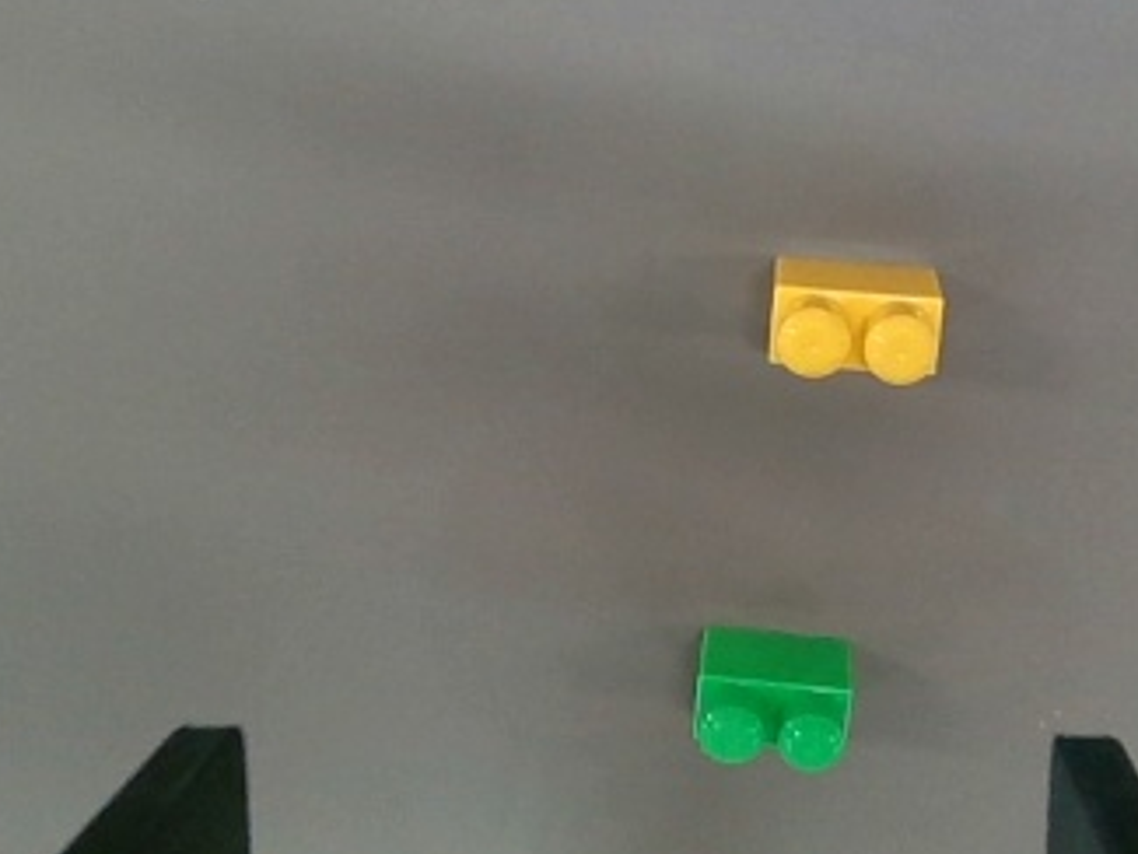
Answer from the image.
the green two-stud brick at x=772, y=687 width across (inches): 2.4
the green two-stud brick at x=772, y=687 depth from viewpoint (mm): 549
